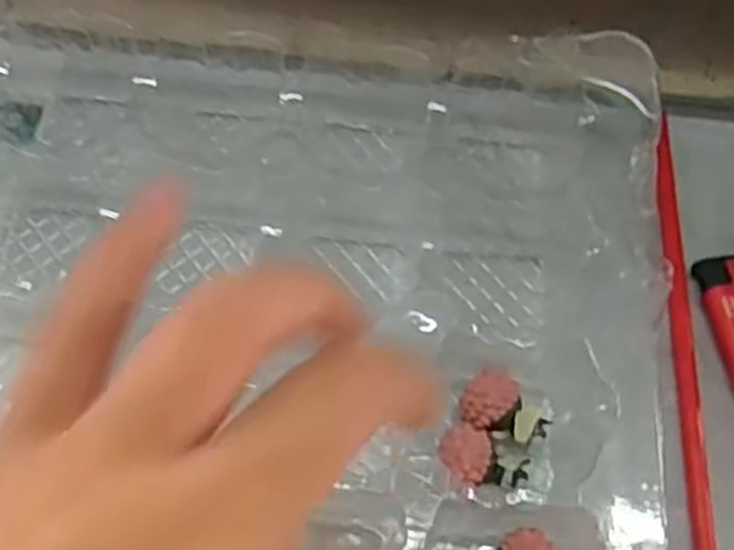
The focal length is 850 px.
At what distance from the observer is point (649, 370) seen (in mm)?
277

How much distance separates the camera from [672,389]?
27.7 cm

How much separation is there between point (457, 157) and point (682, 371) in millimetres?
109

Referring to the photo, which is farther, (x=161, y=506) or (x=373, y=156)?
(x=373, y=156)

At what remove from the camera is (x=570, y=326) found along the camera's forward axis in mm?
285

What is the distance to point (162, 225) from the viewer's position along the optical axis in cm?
15.0

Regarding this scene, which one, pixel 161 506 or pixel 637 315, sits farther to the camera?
pixel 637 315

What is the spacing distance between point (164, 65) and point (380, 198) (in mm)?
92

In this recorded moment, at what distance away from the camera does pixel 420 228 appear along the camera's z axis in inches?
11.93

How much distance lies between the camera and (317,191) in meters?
0.30

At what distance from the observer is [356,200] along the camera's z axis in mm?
305

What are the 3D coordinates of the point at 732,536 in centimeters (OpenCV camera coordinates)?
(11.1, 7.9, 25.7)

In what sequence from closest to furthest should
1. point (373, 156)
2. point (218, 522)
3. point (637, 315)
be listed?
point (218, 522) → point (637, 315) → point (373, 156)

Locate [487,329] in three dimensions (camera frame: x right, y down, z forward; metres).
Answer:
(0.041, 0.018, 0.285)

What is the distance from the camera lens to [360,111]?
0.32m

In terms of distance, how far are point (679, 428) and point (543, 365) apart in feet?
0.15

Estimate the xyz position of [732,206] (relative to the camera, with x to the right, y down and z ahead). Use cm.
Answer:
(13.4, -2.5, 31.2)

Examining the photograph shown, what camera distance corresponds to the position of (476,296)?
0.29 meters

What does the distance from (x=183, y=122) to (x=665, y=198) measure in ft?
0.59

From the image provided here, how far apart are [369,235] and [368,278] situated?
0.02 meters

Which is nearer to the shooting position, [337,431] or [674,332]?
[337,431]

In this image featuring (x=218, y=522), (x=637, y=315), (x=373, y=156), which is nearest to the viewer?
(x=218, y=522)

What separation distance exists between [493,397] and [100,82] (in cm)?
17.8
